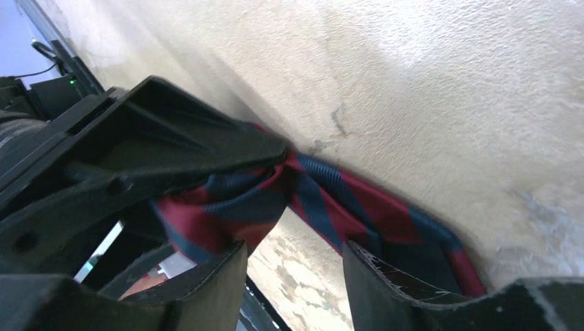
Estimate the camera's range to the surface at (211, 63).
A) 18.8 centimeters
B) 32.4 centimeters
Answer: A) 18.8 centimeters
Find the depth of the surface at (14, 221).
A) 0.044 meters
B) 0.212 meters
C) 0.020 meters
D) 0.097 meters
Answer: D) 0.097 meters
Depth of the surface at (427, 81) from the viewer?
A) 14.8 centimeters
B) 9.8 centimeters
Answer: B) 9.8 centimeters
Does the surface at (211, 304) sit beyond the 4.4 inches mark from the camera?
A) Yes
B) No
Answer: B) No
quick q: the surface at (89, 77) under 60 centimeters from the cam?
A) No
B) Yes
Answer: B) Yes
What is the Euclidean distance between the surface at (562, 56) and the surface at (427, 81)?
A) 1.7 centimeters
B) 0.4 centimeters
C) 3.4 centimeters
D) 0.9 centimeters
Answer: C) 3.4 centimeters
